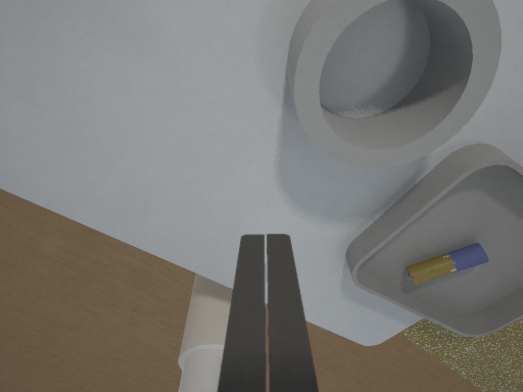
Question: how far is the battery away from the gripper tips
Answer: Around 10.2 inches, I'd say.

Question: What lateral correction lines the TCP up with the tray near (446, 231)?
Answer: Around 6.4 inches to the right.

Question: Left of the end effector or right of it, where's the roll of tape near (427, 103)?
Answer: Should be right.

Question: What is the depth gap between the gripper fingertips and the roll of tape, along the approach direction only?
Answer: That'd be 4.7 inches.

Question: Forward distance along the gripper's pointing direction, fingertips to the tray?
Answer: Approximately 5.8 inches.

